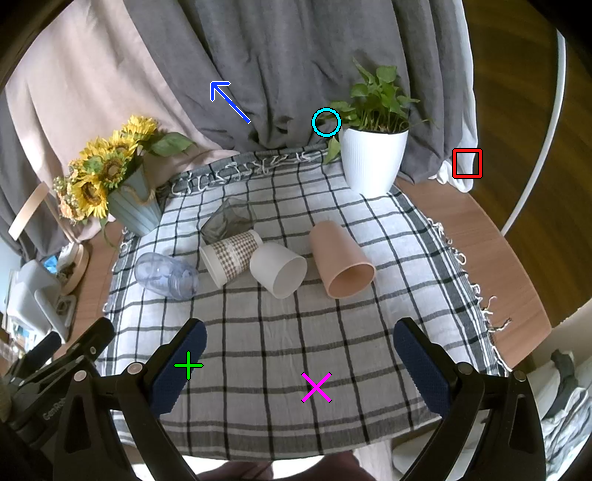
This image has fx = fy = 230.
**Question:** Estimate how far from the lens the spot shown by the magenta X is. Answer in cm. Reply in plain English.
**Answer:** About 25.7 cm from the camera.

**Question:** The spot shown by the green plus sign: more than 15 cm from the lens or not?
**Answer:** no

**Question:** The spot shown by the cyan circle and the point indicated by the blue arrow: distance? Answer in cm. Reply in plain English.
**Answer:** About 30.6 cm, straight-line.

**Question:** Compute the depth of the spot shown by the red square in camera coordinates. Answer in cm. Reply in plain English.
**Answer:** Roughly 40.6 cm from the viewpoint.

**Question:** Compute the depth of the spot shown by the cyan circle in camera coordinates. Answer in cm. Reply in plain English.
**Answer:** Roughly 52.3 cm.

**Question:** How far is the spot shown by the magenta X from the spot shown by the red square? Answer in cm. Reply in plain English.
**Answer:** Best guess: 56.4 cm.

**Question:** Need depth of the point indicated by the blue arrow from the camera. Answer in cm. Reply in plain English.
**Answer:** That's 35.1 cm.

